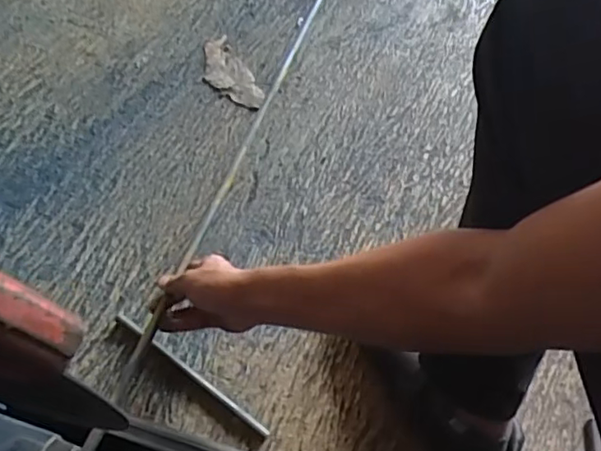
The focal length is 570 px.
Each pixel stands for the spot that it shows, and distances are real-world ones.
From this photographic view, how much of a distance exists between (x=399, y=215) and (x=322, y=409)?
0.28 meters

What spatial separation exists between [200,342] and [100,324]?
119 mm

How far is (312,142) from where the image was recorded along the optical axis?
830mm

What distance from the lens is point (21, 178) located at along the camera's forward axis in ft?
2.52

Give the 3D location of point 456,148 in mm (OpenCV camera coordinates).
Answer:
(231, -114, 848)

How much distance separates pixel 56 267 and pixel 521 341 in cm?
55.8

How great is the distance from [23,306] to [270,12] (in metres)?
0.86

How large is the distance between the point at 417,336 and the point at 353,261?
3.06 inches

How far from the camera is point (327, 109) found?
86.4 centimetres

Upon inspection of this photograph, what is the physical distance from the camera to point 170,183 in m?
0.78

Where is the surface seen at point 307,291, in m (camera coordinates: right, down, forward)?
(0.006, 0.056, 0.481)

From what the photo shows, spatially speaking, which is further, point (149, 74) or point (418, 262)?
point (149, 74)

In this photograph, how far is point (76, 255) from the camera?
2.354 ft

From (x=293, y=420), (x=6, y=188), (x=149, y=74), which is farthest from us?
(x=149, y=74)

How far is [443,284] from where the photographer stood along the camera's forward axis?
16.11 inches

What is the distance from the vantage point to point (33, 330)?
0.22m

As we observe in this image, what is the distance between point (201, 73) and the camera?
0.88 metres

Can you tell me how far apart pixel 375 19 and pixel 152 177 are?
47.9 cm

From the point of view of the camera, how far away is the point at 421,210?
0.79 metres

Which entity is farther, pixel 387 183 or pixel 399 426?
pixel 387 183

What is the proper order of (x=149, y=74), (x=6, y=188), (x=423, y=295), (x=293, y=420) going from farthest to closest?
(x=149, y=74), (x=6, y=188), (x=293, y=420), (x=423, y=295)

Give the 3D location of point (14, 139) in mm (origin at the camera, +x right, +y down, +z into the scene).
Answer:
(-400, -120, 801)

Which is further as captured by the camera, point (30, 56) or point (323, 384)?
point (30, 56)
